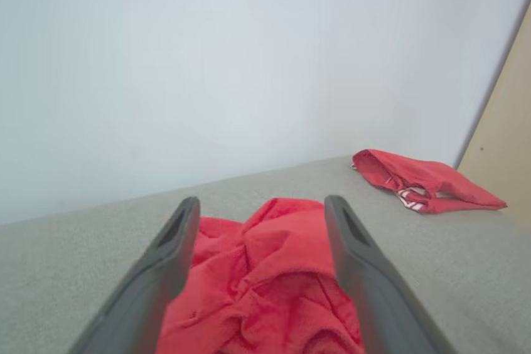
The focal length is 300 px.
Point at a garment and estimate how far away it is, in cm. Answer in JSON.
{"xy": [432, 189], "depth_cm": 41.4}
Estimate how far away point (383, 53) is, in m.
0.719
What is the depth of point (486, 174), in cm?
113.8
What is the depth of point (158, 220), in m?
0.334
